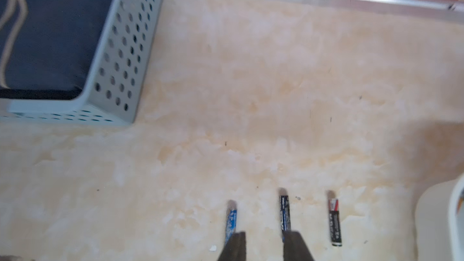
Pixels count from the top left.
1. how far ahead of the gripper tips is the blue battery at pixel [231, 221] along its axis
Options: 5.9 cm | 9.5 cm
9.5 cm
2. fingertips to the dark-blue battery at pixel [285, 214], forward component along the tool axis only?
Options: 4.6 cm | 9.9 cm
9.9 cm
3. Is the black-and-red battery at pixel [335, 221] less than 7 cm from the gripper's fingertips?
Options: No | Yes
No
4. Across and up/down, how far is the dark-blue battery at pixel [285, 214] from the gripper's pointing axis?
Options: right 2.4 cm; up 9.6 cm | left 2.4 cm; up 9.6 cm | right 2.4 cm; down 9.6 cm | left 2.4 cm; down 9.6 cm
right 2.4 cm; down 9.6 cm
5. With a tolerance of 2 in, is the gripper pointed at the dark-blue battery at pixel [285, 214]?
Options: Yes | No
No
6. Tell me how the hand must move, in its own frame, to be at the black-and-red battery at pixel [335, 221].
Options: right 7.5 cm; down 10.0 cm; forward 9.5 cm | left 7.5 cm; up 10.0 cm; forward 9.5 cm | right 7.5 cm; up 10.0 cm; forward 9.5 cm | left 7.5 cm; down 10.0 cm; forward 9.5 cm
right 7.5 cm; down 10.0 cm; forward 9.5 cm
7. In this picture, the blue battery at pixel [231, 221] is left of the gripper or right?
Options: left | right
left
